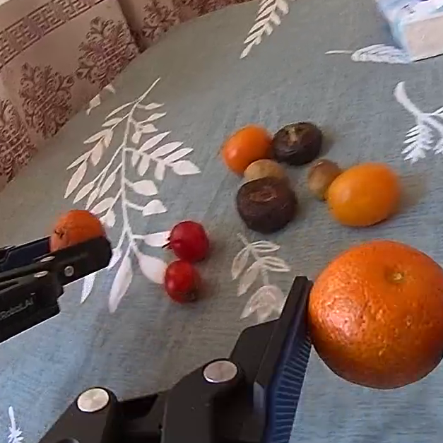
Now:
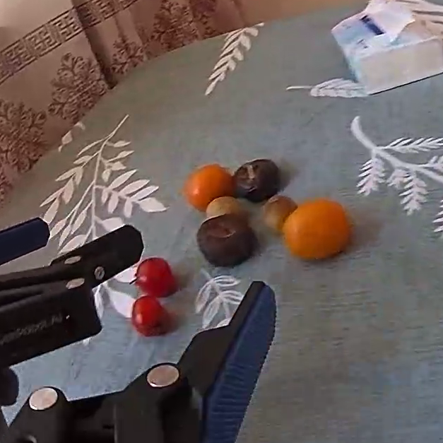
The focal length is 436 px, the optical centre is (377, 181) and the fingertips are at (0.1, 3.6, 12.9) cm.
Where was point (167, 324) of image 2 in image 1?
[202, 291]
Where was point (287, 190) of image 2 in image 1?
[331, 154]
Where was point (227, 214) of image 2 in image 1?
[268, 177]
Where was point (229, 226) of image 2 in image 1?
[269, 190]
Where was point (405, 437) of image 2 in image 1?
out of view
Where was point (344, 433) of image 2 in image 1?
[390, 410]
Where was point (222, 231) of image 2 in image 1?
[262, 195]
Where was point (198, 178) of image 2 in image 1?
[237, 140]
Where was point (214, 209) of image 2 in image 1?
[253, 172]
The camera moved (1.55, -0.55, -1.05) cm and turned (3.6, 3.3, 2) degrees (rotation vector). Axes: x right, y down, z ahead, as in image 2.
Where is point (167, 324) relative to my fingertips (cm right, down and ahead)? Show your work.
In image 1: (202, 291)
Lens distortion: too large to triangulate
Depth by eye ≈ 25.1 cm
Right of the camera ≈ -13.8 cm
Down from the camera ≈ 9.4 cm
Offset = (right, down, depth) − fingertips = (-13.8, 9.4, 25.1) − (0.1, 3.6, 12.9) = (-13.9, 5.8, 12.2) cm
Between the fingers? no
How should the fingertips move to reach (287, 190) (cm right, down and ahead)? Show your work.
In image 1: (331, 154)
Lens distortion: small
Corrected for the turn = (331, 154) rotated by (-3.6, -3.3, -2) degrees = (305, 183)
Shift in x = 305 − 287 = 18 px
Pixels from centre = 305 − 377 = -72 px
Depth = (focal length × move right − pixels from centre × move ahead) ÷ shift = (436 × 1.55 − (-72) × (-1.05)) ÷ 18 = (675.8 − 75.6) ÷ 18 = 600.2 ÷ 18 = 33.3 cm
Right of the camera = (x − centre x) × depth ÷ focal length = (287 − 377) × 33.3 ÷ 436 = -6.9 cm
Down from the camera = (y − centre y) × depth ÷ focal length = (190 − 181) × 33.3 ÷ 436 = 0.7 cm
Offset = (right, down, depth) − fingertips = (-6.9, 0.7, 33.3) − (0.1, 3.6, 12.9) = (-7.0, -2.9, 20.4) cm
Between the fingers? no
